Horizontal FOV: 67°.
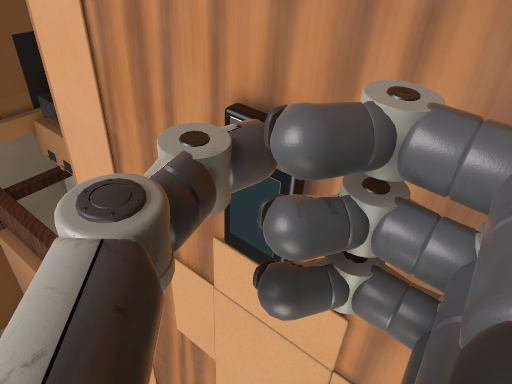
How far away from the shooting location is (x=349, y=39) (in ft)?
0.835

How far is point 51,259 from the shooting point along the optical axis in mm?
88

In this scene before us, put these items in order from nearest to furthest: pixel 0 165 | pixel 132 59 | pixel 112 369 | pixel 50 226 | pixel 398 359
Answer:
pixel 112 369, pixel 398 359, pixel 132 59, pixel 0 165, pixel 50 226

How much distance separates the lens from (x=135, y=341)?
78mm

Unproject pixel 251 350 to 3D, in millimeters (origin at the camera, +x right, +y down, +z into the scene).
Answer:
(-6, 213, 523)

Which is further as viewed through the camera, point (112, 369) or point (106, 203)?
point (106, 203)

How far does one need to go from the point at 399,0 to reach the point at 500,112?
0.282ft

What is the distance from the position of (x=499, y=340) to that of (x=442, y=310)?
50mm

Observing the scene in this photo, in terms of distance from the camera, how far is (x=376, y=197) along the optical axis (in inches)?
4.61

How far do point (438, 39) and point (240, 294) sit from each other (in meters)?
0.356

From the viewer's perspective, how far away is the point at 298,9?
0.268 meters

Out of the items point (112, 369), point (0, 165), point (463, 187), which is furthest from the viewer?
point (0, 165)

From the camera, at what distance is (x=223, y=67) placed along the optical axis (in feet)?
1.100

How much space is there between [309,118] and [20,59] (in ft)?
6.683

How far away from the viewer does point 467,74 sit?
0.220m

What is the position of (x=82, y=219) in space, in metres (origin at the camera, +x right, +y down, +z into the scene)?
(-0.043, 0.007, 0.096)

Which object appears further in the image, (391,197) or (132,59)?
(132,59)

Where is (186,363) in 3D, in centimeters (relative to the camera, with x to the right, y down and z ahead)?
(-12.9, 31.9, 72.2)

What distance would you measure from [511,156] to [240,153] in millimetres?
81

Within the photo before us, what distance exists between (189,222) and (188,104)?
290mm

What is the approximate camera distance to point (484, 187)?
8.9cm

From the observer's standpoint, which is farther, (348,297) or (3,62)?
(3,62)

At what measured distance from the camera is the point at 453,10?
8.31 inches
